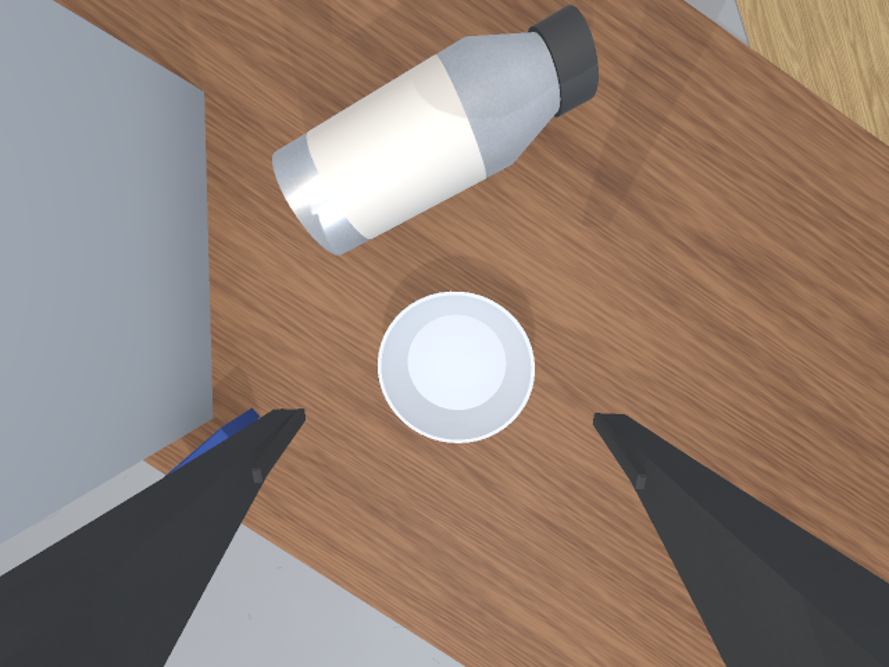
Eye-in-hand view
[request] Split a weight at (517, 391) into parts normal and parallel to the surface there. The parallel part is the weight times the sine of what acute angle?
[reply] 48°.
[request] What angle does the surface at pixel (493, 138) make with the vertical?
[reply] 47°.
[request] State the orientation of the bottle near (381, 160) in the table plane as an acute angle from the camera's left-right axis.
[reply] 26°.
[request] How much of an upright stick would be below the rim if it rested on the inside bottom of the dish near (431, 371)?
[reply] 11 mm.
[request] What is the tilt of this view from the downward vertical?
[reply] 13°.
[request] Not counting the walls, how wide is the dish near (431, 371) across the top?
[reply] 68 mm.
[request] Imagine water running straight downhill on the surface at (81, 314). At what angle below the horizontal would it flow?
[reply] 90°.
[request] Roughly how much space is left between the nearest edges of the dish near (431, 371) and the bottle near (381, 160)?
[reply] 32 mm.
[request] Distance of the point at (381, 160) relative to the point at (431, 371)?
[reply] 96 mm.
